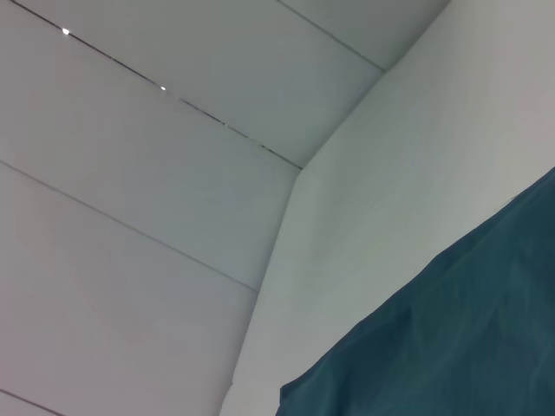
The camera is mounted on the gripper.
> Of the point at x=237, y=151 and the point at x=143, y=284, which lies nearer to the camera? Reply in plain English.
The point at x=143, y=284 sits closer.
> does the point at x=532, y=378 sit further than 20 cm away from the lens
yes
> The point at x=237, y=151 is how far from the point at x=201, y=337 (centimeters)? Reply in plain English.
The distance is about 47.8 cm.
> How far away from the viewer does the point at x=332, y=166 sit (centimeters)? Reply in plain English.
Roughly 110.6 cm from the viewpoint.
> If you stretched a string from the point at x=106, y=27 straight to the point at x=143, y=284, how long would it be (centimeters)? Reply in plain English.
I'd say 57.2 cm.
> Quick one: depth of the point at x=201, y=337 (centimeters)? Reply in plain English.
The depth is 105.6 cm.
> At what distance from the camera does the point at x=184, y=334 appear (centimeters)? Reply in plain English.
Depth: 104.5 cm.
